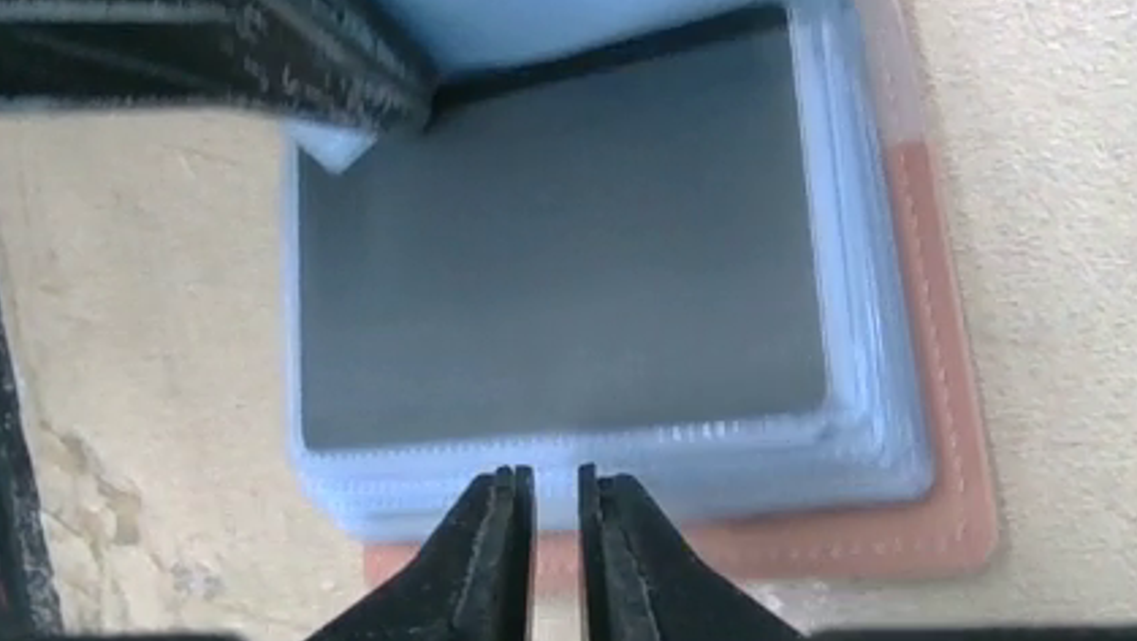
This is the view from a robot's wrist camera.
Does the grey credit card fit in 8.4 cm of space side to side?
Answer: Yes
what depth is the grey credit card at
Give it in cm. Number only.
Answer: 16.9
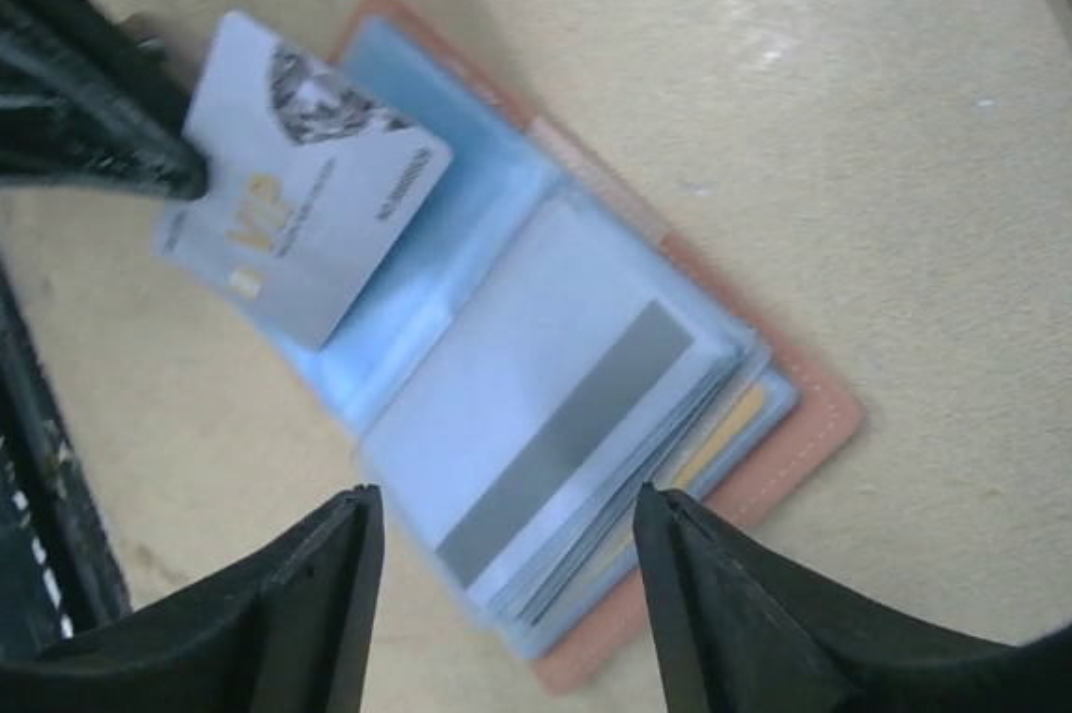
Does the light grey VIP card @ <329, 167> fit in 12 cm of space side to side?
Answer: Yes
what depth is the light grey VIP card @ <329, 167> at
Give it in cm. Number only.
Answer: 18.6
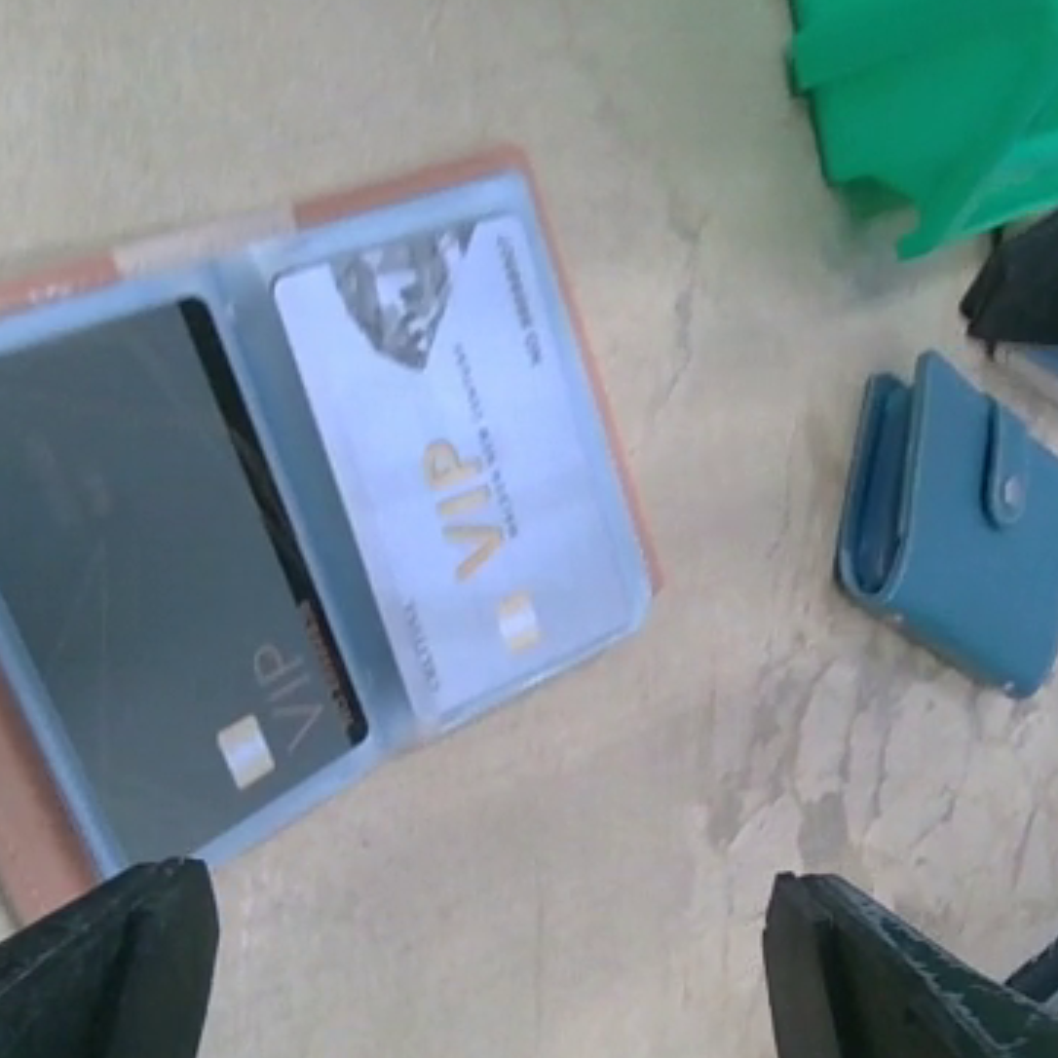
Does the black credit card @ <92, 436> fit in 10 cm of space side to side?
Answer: Yes
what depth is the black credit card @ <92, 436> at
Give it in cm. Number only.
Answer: 19.9
